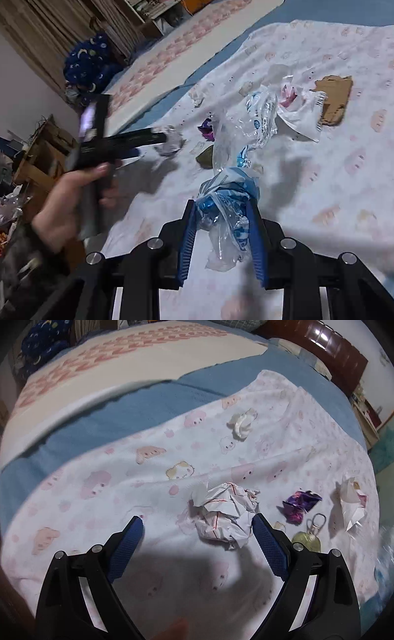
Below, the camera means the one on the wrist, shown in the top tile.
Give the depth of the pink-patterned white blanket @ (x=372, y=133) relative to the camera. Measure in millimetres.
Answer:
About 171mm.
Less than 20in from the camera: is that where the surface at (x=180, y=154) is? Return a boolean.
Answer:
True
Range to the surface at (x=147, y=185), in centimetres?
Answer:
About 34.5cm.
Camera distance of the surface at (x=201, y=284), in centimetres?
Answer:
About 17.2cm.
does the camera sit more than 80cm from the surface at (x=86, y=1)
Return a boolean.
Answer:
True
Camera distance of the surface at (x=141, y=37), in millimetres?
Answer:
About 2003mm.
